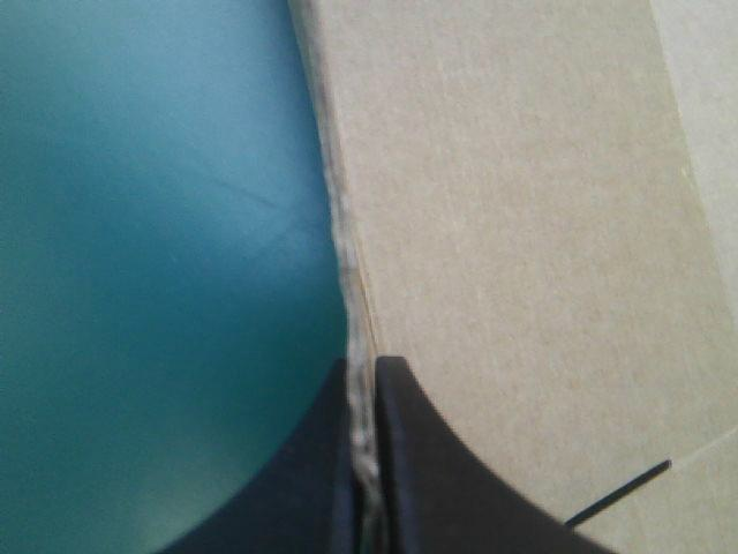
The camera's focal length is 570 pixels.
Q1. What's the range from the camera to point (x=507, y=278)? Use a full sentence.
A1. The depth of point (x=507, y=278) is 24.1 cm.

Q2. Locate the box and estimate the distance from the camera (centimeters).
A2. (x=519, y=231), 24.4 cm

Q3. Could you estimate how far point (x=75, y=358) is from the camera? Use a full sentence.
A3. Point (x=75, y=358) has a depth from the camera of 23.1 cm.

